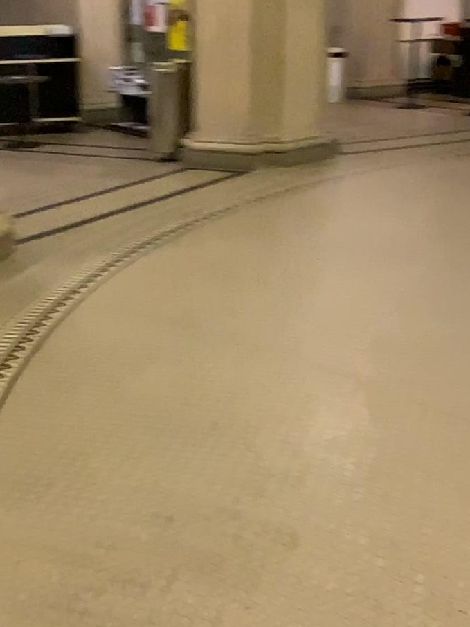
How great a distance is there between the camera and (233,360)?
4.77 m

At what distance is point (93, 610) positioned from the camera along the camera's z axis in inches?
112

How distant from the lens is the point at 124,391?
4.39m

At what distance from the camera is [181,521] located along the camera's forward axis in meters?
3.34

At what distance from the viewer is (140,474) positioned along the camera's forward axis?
3.65 metres

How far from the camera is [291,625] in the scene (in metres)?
2.80

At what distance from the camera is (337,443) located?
12.9 ft
